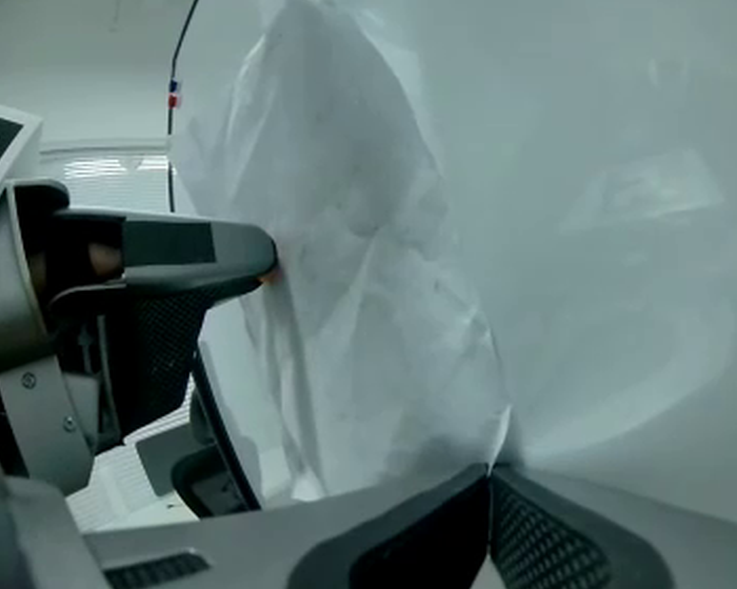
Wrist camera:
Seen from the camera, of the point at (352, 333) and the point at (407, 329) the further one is the point at (352, 333).
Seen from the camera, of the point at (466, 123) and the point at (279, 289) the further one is the point at (279, 289).
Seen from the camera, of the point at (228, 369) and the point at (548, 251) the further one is the point at (228, 369).
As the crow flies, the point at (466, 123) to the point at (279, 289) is 144 millimeters.
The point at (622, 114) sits 50 millimeters from the camera.
